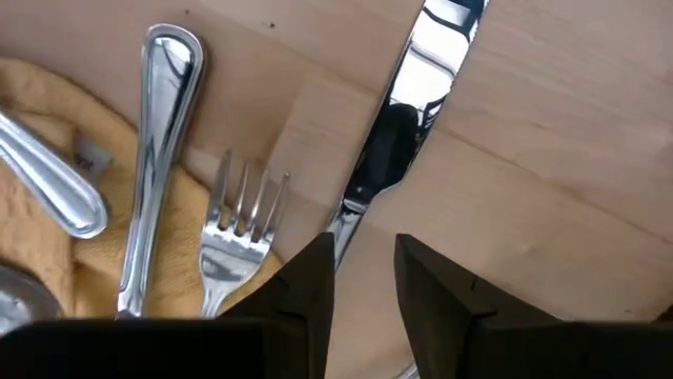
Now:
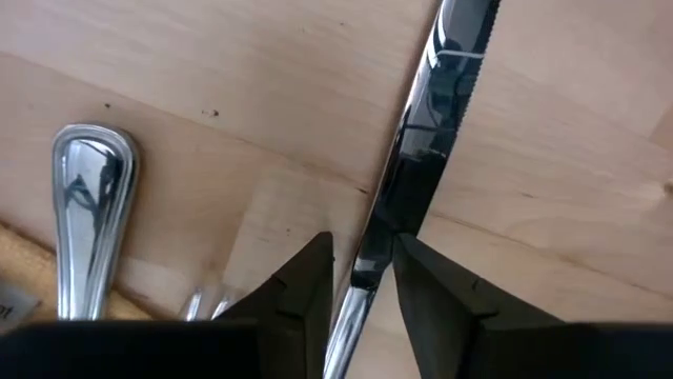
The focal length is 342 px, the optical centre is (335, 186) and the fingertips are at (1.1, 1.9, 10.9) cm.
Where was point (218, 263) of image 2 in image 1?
[262, 160]
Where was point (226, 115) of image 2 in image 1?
[281, 27]
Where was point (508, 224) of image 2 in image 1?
[515, 151]
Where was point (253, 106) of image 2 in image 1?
[304, 21]
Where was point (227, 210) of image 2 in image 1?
[274, 111]
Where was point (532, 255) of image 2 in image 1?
[535, 183]
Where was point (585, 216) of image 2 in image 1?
[592, 152]
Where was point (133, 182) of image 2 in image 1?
[200, 78]
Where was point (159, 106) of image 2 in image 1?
[228, 15]
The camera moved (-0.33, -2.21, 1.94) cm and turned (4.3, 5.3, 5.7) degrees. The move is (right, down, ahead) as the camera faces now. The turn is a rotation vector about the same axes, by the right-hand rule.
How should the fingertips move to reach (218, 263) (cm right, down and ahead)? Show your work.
In image 1: (262, 160)
Lens distortion: small
Without the rotation = (262, 160) rotated by (-4.3, -5.3, -5.7) degrees = (227, 195)
Disparity in y = 195 − 263 = -68 px
Pixels from centre = 195 − 186 = 9 px
Depth = (focal length × move down − pixels from centre × move ahead) ÷ disparity = (342 × (-2.21) − 9 × 1.94) ÷ (-68) = (-755.82 − 17.46) ÷ (-68) = -773.28 ÷ (-68) = 11.4 cm
Right of the camera = (x − centre x) × depth ÷ focal length = (218 − 335) × 11.4 ÷ 342 = -3.9 cm
Down from the camera = (y − centre y) × depth ÷ focal length = (263 − 186) × 11.4 ÷ 342 = 2.6 cm
Offset = (right, down, depth) − fingertips = (-3.9, 2.6, 11.4) − (1.1, 1.9, 10.9) = (-5.0, 0.7, 0.5) cm
Is that point where the fingertips would close? maybe
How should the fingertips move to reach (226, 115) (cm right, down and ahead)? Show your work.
In image 1: (281, 27)
Lens distortion: small
Without the rotation = (281, 27) rotated by (-4.3, -5.3, -5.7) degrees = (236, 62)
Disparity in y = 62 − 115 = -53 px
Pixels from centre = 62 − 186 = -124 px
Depth = (focal length × move down − pixels from centre × move ahead) ÷ disparity = (342 × (-2.21) − (-124) × 1.94) ÷ (-53) = (-755.82 − (-240.56)) ÷ (-53) = -515.26 ÷ (-53) = 9.7 cm
Right of the camera = (x − centre x) × depth ÷ focal length = (226 − 335) × 9.7 ÷ 342 = -3.1 cm
Down from the camera = (y − centre y) × depth ÷ focal length = (115 − 186) × 9.7 ÷ 342 = -2.0 cm
Offset = (right, down, depth) − fingertips = (-3.1, -2.0, 9.7) − (1.1, 1.9, 10.9) = (-4.2, -3.9, -1.2) cm
Is that point where the fingertips would close? no
